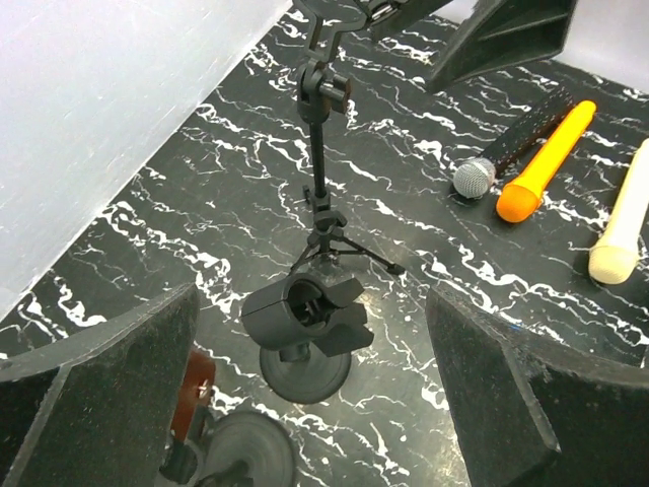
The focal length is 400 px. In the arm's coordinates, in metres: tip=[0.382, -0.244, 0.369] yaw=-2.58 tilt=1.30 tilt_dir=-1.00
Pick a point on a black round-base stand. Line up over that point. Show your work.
Black round-base stand: pixel (307, 380)
Going straight down, the gripper lands at: (328, 385)
Gap right in the image ~ -0.024 m
Gap up in the image ~ 0.005 m
Image right, in the arm's axes = (cos(yaw), sin(yaw)) = (cos(-2.58), sin(-2.58)) = (-0.846, -0.533)
Image up, in the arm's axes = (-sin(yaw), cos(yaw)) = (0.533, -0.846)
Move = gap right * image right + gap up * image up = -0.024 * (-0.846, -0.533) + 0.005 * (0.533, -0.846) = (0.023, 0.009) m
Target = tip + move = (0.382, -0.244) + (0.023, 0.009) = (0.405, -0.235) m
Distance to move = sqrt(0.023**2 + 0.009**2) = 0.025 m
Lined up to begin with (within 0.02 m)? 0.025 >= 0.02, so no
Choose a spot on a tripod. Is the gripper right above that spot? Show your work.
Tripod: pixel (322, 90)
Going straight down, the gripper lands at: (328, 385)
Gap right in the image ~ 0.004 m
Gap up in the image ~ 0.147 m
Image right, in the arm's axes = (cos(yaw), sin(yaw)) = (cos(-2.58), sin(-2.58)) = (-0.846, -0.533)
Image up, in the arm's axes = (-sin(yaw), cos(yaw)) = (0.533, -0.846)
Move = gap right * image right + gap up * image up = 0.004 * (-0.846, -0.533) + 0.147 * (0.533, -0.846) = (0.075, -0.126) m
Target = tip + move = (0.382, -0.244) + (0.075, -0.126) = (0.457, -0.370) m
Distance to move = sqrt(0.075**2 + (-0.126)**2) = 0.147 m
Lined up (within 0.02 m)? 0.147 >= 0.02, so no
